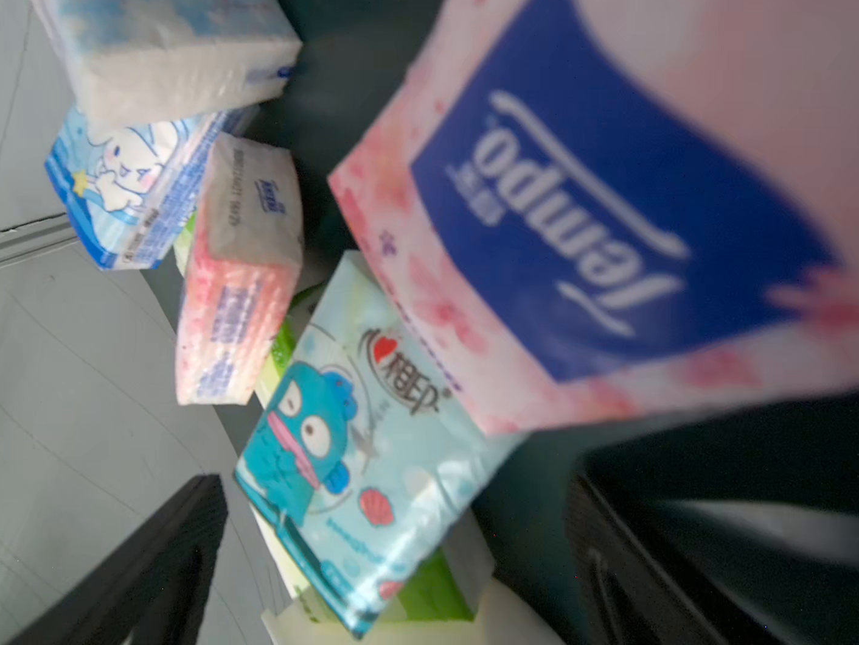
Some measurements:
Query: If this photo were cropped to just its right half, would most of the pink Tempo pack seen at (611, 200) survive the crop?
Result: yes
Query: If the pink Tempo pack seen at (611, 200) and the teal pack seen at (357, 453) were packed in a box in reverse order from how the photo shows them, which side would the teal pack seen at (357, 453) be on, right or left?
Result: right
